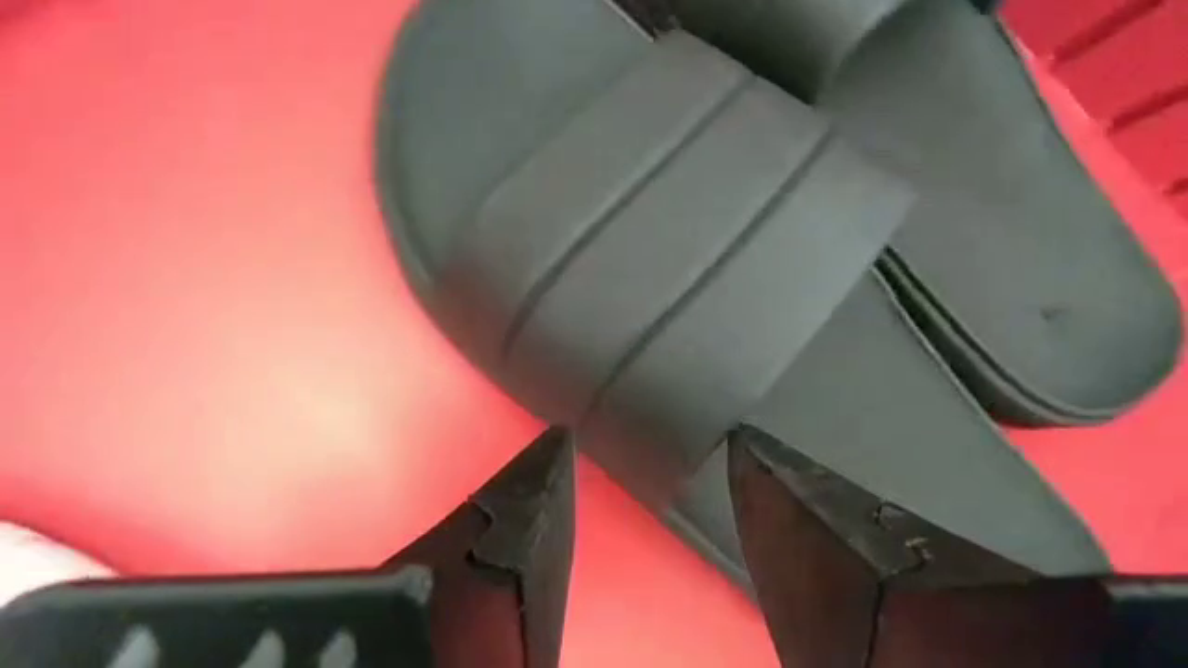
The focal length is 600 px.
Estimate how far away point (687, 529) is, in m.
0.150
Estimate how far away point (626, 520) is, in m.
0.157
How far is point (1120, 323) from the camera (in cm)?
19.7
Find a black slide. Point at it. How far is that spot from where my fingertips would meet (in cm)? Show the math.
Where the fingertips would meet: at (654, 445), depth ≈ 11.0 cm
Black slide: at (645, 219), depth ≈ 12.1 cm
Ahead = object depth - fingertip depth = 12.1 - 11.0 = 1.1 cm
Right of the fingertips ≈ -0.1 cm
Down from the fingertips ≈ -4.3 cm
Straight-line distance = √(ahead² + right² + down²) = √(1.1² + (-0.1)² + (-4.3)²) = 4.4 cm
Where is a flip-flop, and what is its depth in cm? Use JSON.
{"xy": [1033, 290], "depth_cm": 19.2}
